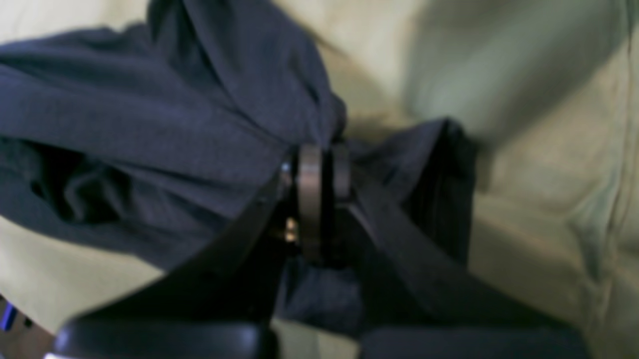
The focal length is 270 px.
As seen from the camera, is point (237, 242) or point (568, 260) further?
point (568, 260)

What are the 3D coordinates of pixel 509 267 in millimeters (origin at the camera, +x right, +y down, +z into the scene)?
(106, 49, 153)

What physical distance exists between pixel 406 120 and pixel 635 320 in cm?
16.0

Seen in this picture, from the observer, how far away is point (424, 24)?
6.46 inches

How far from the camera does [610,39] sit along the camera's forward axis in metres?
0.15

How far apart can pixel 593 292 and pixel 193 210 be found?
0.23m

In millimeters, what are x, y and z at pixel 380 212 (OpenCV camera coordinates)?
(17, 9, 78)

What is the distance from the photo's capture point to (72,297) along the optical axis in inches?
7.70

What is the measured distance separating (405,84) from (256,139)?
95 mm

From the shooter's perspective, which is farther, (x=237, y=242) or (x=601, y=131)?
(x=601, y=131)

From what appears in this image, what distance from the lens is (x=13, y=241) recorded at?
0.679ft

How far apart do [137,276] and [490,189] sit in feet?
0.73

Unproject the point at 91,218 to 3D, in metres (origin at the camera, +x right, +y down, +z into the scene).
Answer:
(-0.147, 0.025, 0.174)

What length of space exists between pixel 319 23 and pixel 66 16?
7.74 inches

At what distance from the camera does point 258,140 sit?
149 millimetres

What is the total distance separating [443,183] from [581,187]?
3.11 inches

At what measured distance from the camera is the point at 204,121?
6.18 inches

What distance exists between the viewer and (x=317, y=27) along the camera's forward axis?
17.4cm

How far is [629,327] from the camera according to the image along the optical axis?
0.458 ft

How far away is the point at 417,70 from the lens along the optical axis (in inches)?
6.46
